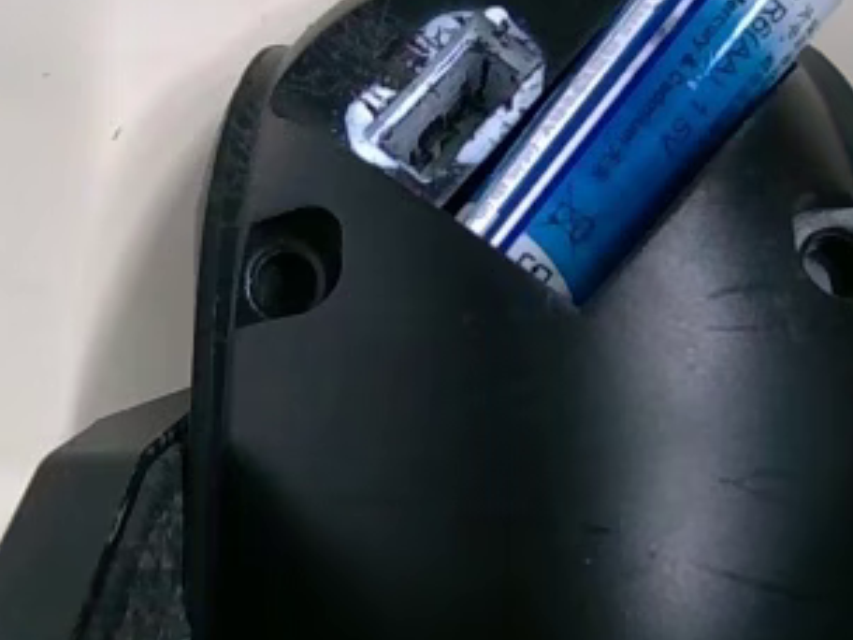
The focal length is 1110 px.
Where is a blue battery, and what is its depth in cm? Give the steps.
Position in the image: (730, 4)
Edge pixels: (595, 42), (720, 142)
Size in pixels = sqrt((720 - 595)**2 + (142 - 42)**2) = 160 px
Actual size ~ 1.2 cm
Depth = focal length * actual size / size in pixels = 1110 * 1.2 / 160 = 8.3 cm
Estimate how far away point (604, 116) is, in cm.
8.4
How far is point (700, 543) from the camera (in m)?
0.079
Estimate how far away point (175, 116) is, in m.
0.115
